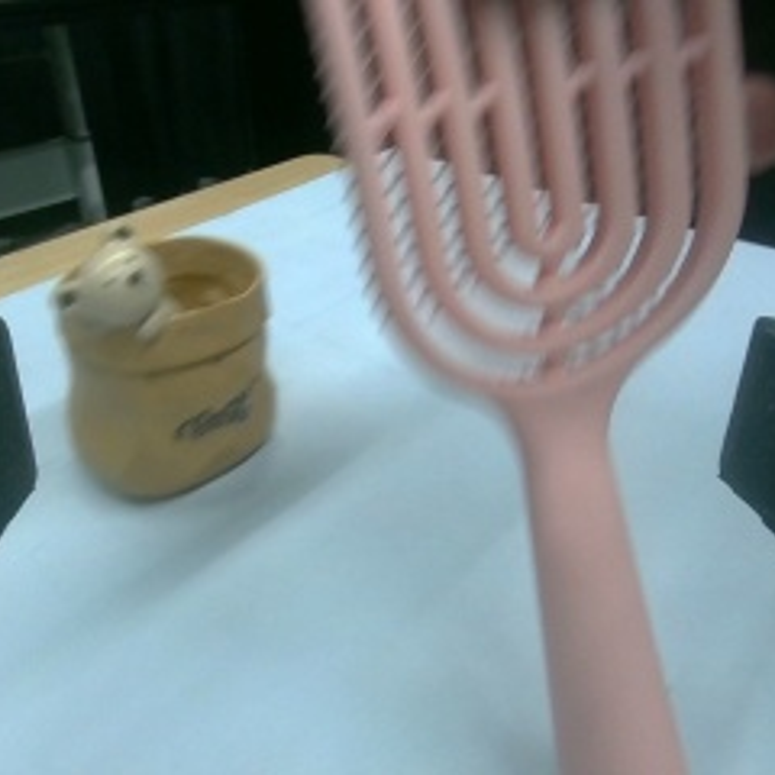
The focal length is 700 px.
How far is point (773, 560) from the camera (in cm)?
25.5
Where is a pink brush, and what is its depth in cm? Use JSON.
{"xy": [540, 114], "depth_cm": 12.3}
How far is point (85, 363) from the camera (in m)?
0.245
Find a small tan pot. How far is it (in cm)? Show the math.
Location: (172, 395)
Opposite edges: (71, 376), (264, 358)
Apparent size = sqrt((264 - 71)^2 + (376 - 358)^2) = 194 px
Real size: about 7.1 cm
Depth = focal length * real size / apparent size = 700 * 7.1 / 194 = 25.6 cm
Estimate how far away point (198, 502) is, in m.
0.274
